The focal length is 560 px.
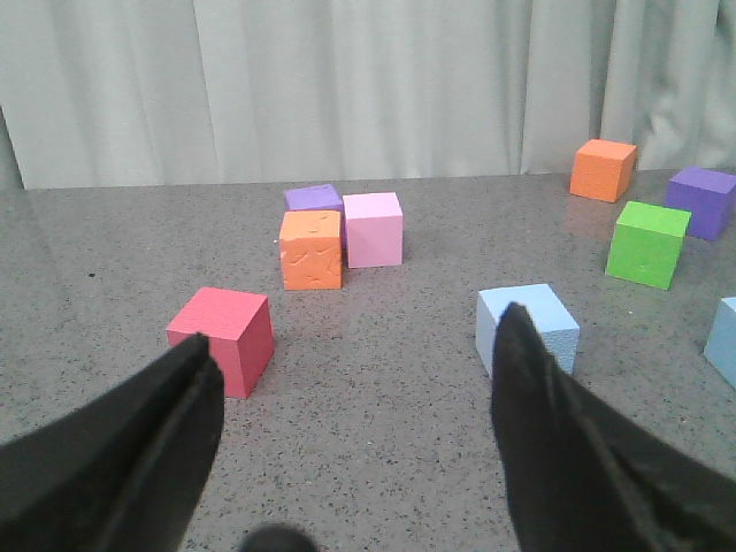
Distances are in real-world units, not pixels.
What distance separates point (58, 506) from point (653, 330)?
1.757ft

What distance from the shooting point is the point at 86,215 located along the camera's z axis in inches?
29.80

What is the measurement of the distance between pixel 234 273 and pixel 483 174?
0.408 metres

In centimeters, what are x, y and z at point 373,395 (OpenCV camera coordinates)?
(0.3, 11.5, 45.1)

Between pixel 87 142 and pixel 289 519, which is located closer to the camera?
pixel 289 519

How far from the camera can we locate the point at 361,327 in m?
0.528

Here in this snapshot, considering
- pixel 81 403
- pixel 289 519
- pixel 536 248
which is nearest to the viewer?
pixel 289 519

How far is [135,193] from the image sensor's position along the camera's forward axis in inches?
32.14

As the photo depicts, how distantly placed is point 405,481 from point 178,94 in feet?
2.007

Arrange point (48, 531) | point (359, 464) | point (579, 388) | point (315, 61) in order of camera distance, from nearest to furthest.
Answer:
point (48, 531), point (579, 388), point (359, 464), point (315, 61)

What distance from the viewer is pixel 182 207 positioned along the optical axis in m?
0.769

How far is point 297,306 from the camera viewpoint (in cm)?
56.0

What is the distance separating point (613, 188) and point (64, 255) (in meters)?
0.677

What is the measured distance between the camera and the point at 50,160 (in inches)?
32.54

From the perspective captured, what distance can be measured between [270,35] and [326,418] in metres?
0.523

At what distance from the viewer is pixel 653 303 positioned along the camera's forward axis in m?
0.547

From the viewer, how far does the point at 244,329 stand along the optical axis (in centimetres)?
43.1

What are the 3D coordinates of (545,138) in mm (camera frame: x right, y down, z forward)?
(251, -159, 803)

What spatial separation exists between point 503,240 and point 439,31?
0.292m

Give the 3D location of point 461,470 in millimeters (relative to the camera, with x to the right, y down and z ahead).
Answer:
(63, 150, 386)

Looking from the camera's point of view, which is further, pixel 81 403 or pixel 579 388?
pixel 81 403

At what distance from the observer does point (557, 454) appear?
0.283 ft

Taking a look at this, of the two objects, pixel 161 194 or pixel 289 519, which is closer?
pixel 289 519
